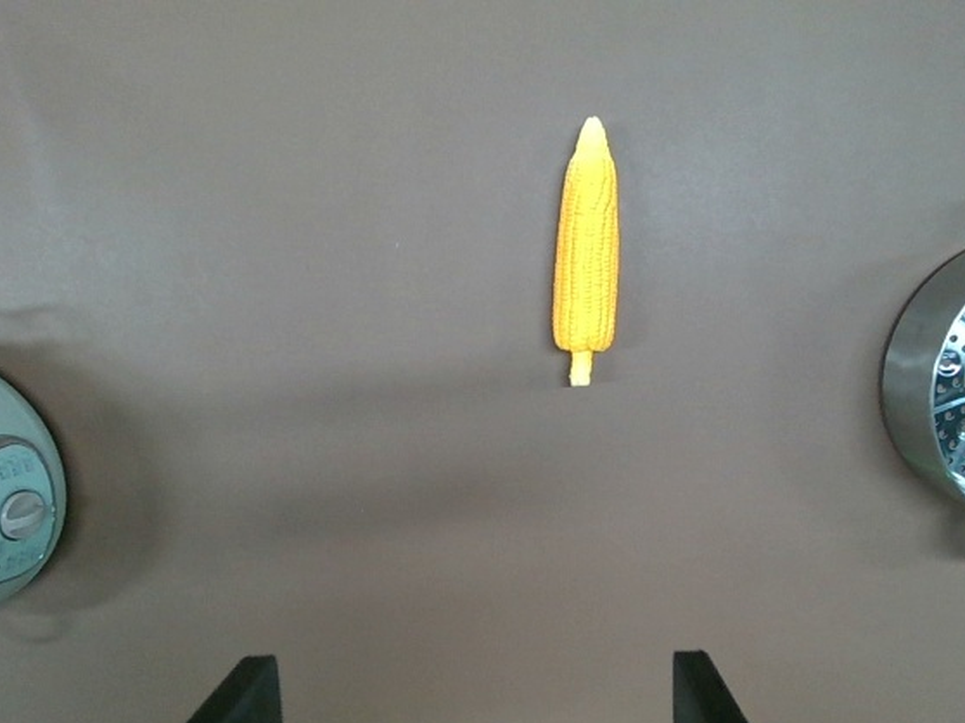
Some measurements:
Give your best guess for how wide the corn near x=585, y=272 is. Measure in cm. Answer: approx. 4.8 cm
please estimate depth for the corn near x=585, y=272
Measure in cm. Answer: approx. 53.1 cm
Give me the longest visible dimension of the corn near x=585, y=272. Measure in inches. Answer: approx. 8.4 in
